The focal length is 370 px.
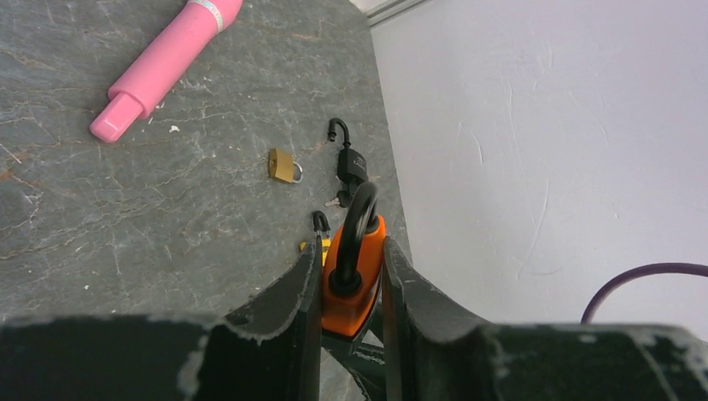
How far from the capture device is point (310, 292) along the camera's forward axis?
0.307 ft

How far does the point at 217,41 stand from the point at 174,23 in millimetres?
80

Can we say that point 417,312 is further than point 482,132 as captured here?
No

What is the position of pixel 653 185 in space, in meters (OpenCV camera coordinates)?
(0.492, -0.024, 0.593)

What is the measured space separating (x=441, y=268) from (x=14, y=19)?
712 millimetres

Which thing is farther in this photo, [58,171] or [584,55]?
[584,55]

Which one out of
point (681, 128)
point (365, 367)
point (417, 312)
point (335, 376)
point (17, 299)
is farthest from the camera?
point (681, 128)

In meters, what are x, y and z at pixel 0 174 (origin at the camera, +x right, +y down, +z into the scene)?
(-0.221, -0.016, 0.234)

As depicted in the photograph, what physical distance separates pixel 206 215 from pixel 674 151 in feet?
2.29

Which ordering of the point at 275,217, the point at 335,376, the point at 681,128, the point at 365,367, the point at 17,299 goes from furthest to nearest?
1. the point at 681,128
2. the point at 335,376
3. the point at 275,217
4. the point at 17,299
5. the point at 365,367

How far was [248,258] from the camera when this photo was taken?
1.280ft

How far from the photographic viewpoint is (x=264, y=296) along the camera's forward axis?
0.09m

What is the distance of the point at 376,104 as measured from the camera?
0.75 m

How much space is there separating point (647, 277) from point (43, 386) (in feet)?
2.53

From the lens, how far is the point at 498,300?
0.71 meters

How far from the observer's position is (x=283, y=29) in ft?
1.73

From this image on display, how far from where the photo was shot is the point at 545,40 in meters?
0.68

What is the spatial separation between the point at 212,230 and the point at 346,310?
0.27 metres

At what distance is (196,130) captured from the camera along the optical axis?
0.37m

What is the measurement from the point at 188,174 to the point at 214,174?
0.099 ft

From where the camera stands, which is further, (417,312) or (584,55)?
(584,55)

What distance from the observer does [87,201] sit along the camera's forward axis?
271mm

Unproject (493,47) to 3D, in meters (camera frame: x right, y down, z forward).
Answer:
(0.274, -0.302, 0.722)
